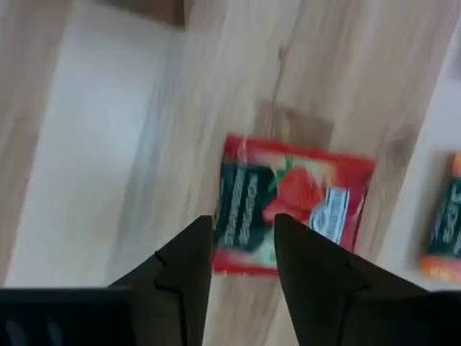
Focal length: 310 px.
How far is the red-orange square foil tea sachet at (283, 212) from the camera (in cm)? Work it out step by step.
Real span ≈ 7.0 cm
Endpoints: (219, 202), (357, 225)
Span in pixels = √((357 - 219)² + (225 - 202)²) = 140 px
Depth = focal length × real span / span in pixels = 310 × 7.0 / 140 = 15.5 cm
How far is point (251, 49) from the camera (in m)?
0.143
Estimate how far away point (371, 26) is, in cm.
14.7
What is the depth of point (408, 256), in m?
0.161
